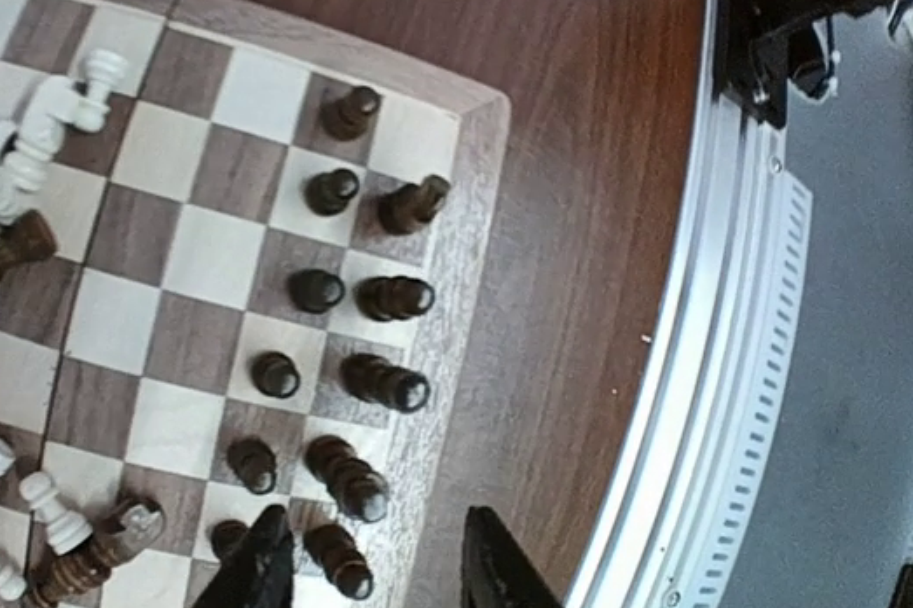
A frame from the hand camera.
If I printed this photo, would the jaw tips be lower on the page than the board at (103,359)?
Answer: yes
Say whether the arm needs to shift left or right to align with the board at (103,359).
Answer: left
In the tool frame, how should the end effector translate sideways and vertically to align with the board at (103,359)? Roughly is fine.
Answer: left: 4 in, then down: 1 in
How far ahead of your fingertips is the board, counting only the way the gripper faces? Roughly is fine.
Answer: 3 in
